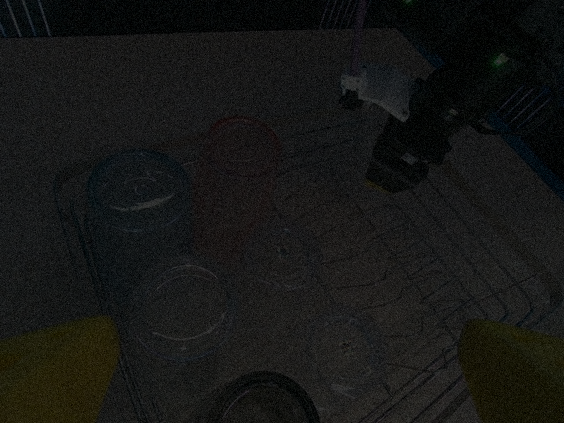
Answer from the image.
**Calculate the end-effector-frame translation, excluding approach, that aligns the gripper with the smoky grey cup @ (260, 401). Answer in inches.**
0.5 in left and 3.7 in down.

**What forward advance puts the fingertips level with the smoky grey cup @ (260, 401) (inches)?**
Looks like 1.7 in.

